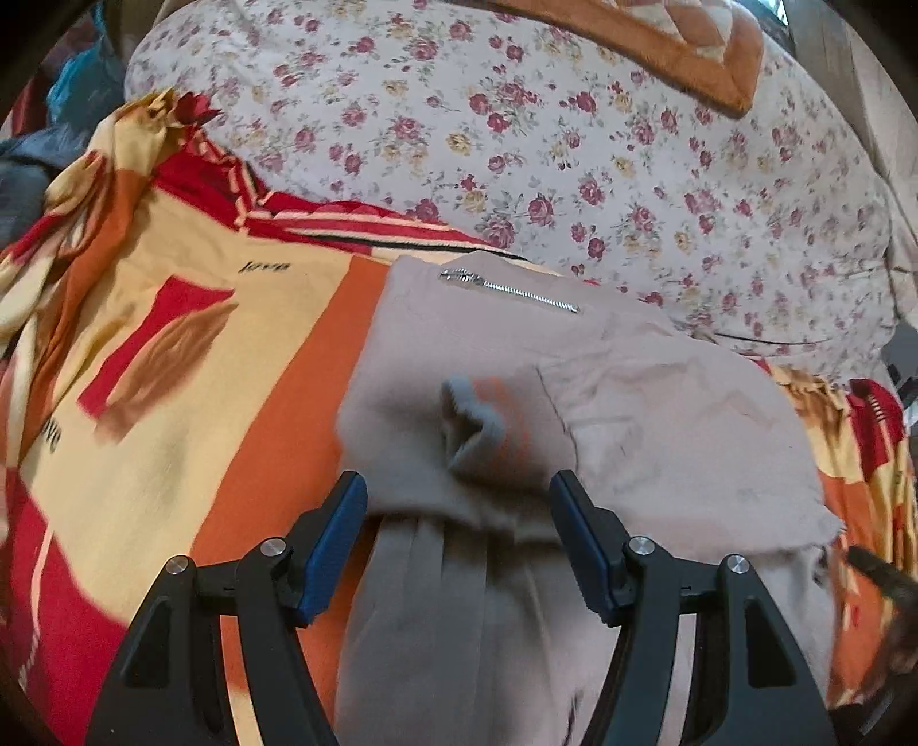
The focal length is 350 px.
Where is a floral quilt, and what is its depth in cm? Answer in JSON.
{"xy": [511, 130], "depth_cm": 28.3}
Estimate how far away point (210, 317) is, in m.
0.21
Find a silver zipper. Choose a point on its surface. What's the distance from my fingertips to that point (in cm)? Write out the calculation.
Where the fingertips would meet: pixel (458, 476), depth ≈ 13.1 cm
Silver zipper: pixel (457, 273), depth ≈ 24.8 cm
Ahead = object depth - fingertip depth = 24.8 - 13.1 = 11.7 cm
Right of the fingertips ≈ -0.1 cm
Down from the fingertips ≈ -11.6 cm
Straight-line distance = √(ahead² + right² + down²) = √(11.7² + (-0.1)² + (-11.6)²) = 16.5 cm
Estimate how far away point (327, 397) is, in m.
0.19
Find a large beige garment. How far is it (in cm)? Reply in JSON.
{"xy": [680, 407], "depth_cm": 18.7}
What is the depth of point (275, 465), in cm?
15.6
